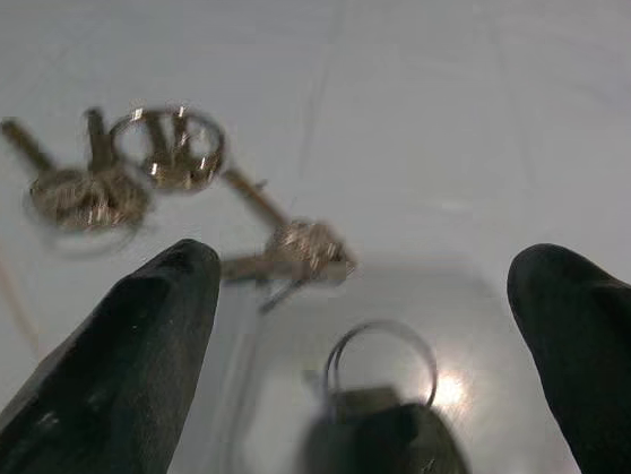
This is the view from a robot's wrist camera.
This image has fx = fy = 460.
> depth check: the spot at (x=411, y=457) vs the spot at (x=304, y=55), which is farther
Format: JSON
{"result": "spot at (x=304, y=55)"}
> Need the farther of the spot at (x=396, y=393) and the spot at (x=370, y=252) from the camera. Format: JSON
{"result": "spot at (x=370, y=252)"}
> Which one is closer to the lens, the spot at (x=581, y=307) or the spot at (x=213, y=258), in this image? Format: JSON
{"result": "spot at (x=581, y=307)"}
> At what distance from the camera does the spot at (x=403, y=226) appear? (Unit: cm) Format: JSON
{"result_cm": 18.2}
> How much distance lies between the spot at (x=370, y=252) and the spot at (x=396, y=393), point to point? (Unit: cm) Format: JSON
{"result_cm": 5.1}
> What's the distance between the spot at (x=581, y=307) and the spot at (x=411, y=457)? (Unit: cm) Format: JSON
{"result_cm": 6.6}
